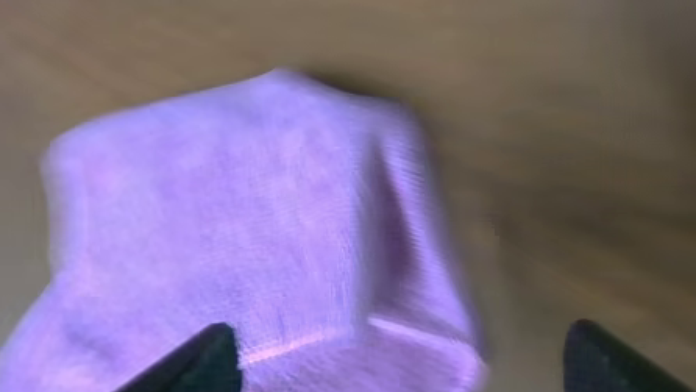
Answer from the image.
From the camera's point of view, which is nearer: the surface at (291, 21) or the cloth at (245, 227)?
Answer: the cloth at (245, 227)
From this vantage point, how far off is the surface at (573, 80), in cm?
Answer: 22.7 centimetres
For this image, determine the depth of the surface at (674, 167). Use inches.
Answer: 8.3 inches
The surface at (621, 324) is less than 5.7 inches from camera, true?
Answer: no
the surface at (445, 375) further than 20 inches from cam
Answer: no
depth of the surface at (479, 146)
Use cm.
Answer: 22.9 centimetres
